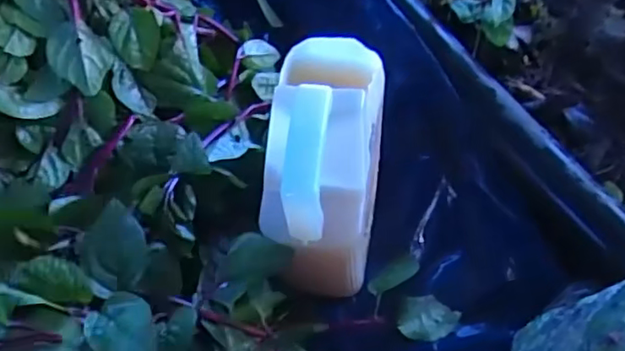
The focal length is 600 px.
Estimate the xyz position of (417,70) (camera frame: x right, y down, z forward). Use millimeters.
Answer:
(131, -131, 739)

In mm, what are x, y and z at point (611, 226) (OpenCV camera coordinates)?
(332, 57, 663)

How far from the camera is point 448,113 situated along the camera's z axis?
0.728 metres

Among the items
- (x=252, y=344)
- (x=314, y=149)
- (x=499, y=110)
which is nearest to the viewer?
(x=314, y=149)

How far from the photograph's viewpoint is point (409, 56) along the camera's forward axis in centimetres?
74.5

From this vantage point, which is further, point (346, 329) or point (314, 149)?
point (346, 329)

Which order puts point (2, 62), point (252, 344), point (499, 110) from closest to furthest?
point (2, 62), point (252, 344), point (499, 110)

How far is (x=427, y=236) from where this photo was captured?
2.280 feet

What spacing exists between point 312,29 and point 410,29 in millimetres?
157

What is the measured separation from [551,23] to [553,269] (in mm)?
345

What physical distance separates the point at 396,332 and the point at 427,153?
22.3 cm

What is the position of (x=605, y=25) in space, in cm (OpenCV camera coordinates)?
(41.1, -21.1, 83.6)

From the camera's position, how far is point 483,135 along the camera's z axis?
713mm

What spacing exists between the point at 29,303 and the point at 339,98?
0.313 meters

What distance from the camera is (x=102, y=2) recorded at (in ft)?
1.998

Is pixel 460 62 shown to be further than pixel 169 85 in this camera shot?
Yes

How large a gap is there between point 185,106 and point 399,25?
28.6 centimetres

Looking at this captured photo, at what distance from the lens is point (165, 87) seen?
67.6 centimetres

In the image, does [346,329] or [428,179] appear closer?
[346,329]

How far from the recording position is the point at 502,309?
0.702 metres

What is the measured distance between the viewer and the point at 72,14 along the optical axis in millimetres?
590

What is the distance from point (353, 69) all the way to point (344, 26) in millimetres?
255

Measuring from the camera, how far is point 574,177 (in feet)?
2.227
